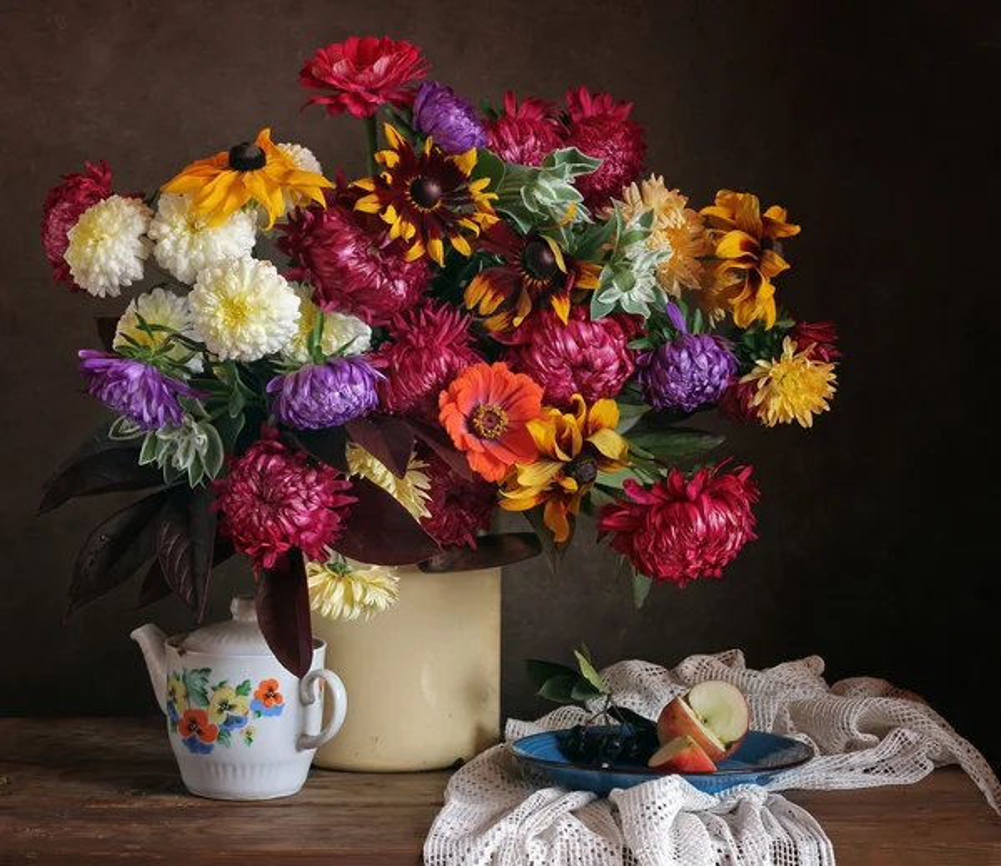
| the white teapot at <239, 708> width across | 16cm |
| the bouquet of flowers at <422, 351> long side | 51cm |
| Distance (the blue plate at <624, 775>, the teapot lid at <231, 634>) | 30cm |
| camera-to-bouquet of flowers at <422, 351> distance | 150cm |
